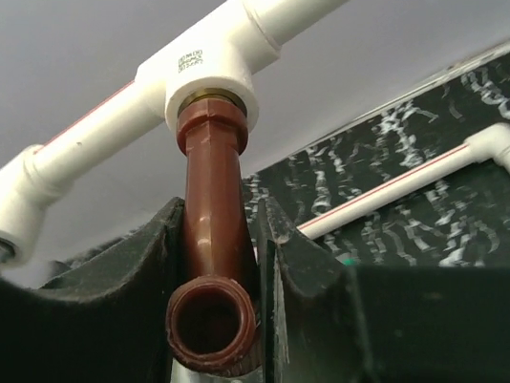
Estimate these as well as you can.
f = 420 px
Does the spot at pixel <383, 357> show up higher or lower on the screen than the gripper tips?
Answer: Lower.
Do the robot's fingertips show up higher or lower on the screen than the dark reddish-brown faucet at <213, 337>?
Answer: Higher.
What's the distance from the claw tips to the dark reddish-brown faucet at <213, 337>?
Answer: Approximately 56 mm.
